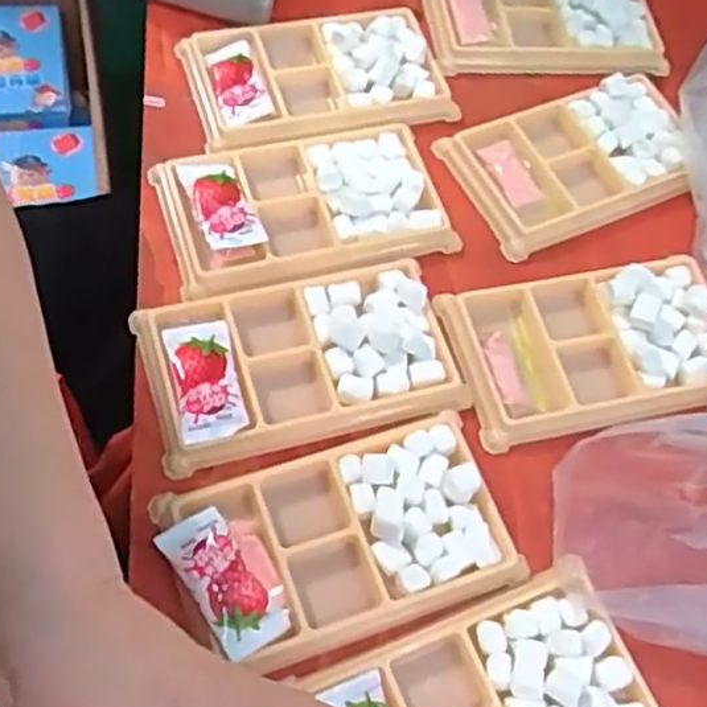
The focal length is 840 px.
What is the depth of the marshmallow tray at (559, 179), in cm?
44.7
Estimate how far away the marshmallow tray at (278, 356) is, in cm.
37.1
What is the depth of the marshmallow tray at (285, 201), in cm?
40.6
